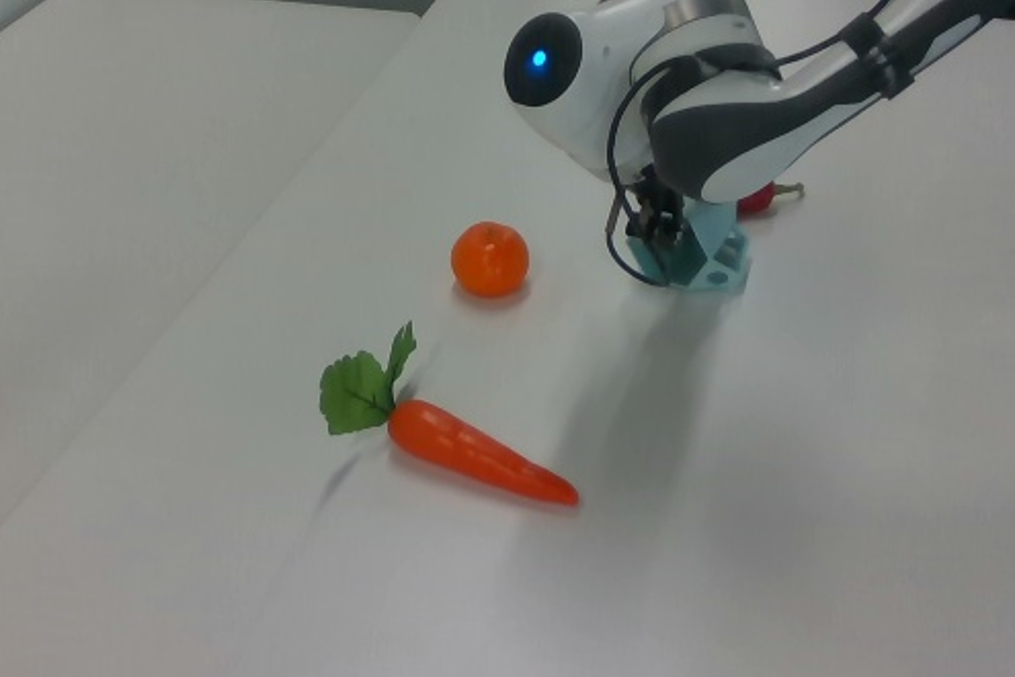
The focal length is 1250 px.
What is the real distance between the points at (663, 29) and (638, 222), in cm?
25.3
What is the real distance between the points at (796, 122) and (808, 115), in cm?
0.9
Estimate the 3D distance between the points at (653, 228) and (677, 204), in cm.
4.2
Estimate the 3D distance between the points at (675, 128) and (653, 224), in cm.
23.8
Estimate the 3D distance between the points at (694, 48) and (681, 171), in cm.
8.5
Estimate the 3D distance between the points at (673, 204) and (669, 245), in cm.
3.8
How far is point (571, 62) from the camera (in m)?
0.877
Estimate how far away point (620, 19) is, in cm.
88.4
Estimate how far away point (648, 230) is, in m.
1.092
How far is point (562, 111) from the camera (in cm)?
89.5
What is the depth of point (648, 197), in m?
1.087
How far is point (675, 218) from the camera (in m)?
1.128
